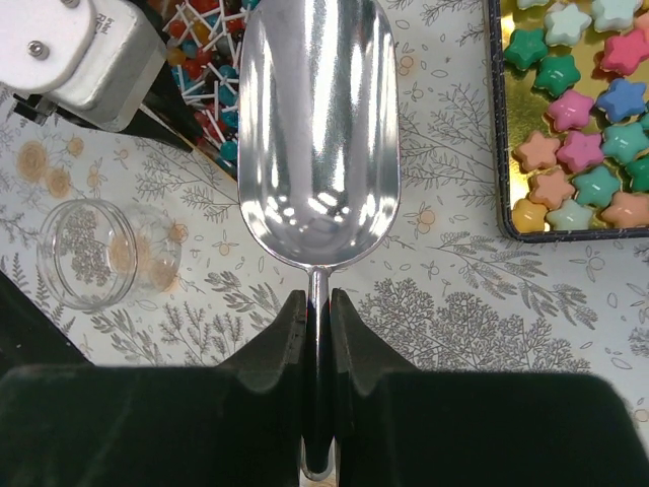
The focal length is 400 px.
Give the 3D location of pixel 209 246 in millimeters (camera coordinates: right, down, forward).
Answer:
(-94, -2, 326)

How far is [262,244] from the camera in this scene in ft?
0.443

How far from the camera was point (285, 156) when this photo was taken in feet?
0.426

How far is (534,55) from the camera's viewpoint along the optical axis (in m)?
0.234

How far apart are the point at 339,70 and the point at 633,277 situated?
223 mm

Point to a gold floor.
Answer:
(510, 112)

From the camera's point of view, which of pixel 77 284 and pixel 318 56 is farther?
pixel 77 284

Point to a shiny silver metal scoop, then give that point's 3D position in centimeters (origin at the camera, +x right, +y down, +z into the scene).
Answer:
(317, 132), at (-0.2, -3.8, 12.9)

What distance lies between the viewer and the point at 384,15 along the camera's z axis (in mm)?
144

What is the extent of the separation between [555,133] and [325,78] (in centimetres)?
18.3

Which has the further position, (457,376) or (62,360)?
(62,360)

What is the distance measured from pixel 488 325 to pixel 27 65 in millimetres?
269

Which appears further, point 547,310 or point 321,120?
point 547,310

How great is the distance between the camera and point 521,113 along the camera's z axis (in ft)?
0.818

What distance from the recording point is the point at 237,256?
12.52 inches

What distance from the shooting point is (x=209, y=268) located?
1.070 ft

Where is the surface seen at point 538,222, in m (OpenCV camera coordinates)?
(0.129, -0.015, 0.239)

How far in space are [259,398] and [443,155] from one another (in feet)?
0.839

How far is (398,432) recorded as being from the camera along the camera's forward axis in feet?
0.101
